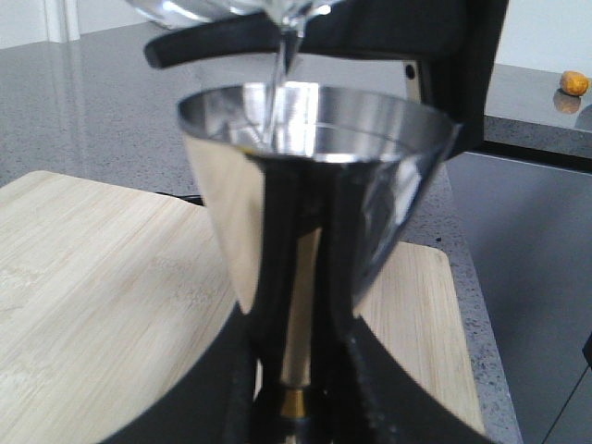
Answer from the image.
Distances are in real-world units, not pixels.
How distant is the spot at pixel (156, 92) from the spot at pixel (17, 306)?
16.7 in

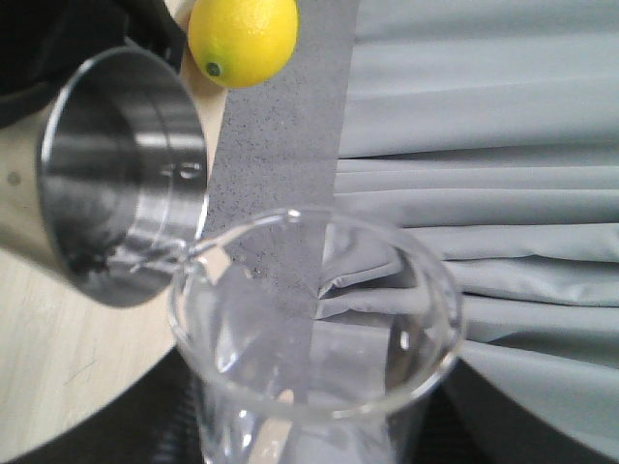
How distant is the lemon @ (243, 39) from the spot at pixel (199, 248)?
8.0 in

